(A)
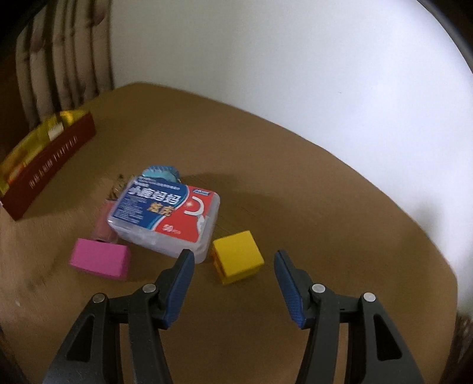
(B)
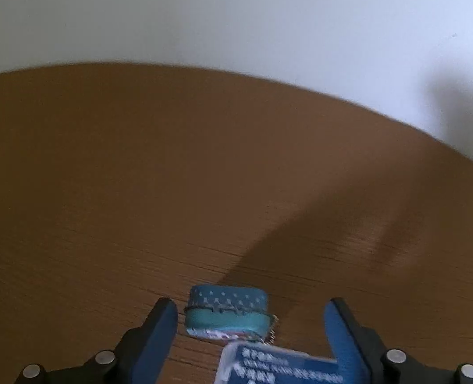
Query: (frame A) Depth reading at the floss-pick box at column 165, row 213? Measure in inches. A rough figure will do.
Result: Roughly 6 in.
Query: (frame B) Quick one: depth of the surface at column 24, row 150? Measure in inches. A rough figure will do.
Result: Roughly 7 in.
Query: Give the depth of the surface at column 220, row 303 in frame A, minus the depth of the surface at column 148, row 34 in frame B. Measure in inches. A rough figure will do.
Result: -4 in.
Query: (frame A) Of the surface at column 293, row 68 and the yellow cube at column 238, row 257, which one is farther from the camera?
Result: The surface at column 293, row 68.
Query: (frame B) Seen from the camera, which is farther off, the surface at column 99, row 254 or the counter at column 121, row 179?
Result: The counter at column 121, row 179.
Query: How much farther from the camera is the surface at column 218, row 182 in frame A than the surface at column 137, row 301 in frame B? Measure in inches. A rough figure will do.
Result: 4 in.
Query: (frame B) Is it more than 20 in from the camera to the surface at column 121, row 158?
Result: No.
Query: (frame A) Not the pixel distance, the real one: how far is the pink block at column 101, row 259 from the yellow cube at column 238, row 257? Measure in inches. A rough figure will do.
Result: Roughly 5 in.
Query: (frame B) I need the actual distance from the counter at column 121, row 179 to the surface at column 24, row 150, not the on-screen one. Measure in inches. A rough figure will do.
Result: Roughly 5 in.
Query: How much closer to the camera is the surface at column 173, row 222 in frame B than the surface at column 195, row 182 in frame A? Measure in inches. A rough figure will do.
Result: 2 in.
